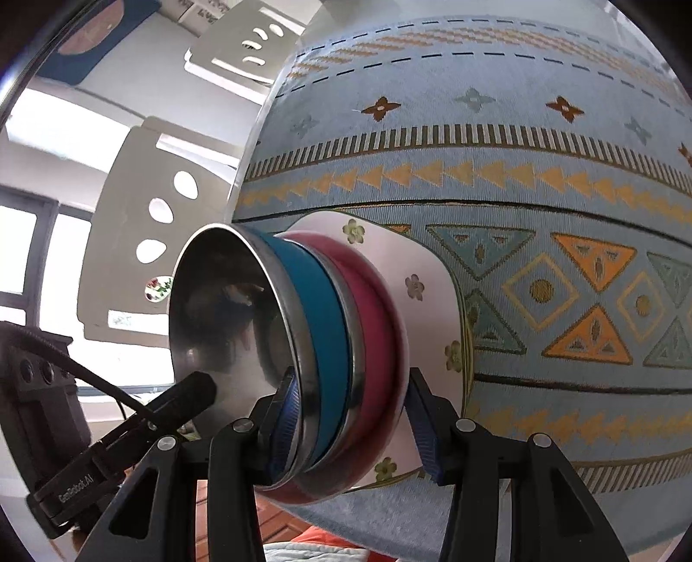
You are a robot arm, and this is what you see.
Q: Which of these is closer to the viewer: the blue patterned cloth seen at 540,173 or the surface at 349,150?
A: the blue patterned cloth seen at 540,173
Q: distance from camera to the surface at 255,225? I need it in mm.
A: about 281 mm
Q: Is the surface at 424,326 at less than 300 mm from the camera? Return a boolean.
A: true
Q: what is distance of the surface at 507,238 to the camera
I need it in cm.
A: about 16.6 cm
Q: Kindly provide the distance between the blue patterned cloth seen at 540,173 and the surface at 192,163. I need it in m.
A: about 0.480 m
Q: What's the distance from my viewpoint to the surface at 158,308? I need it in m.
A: about 0.345 m
